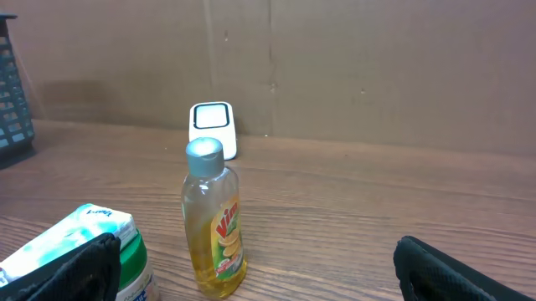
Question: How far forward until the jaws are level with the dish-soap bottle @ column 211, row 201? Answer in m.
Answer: 0.121

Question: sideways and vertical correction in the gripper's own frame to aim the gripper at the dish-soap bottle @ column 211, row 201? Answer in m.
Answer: 0.047 left, then 0.067 down

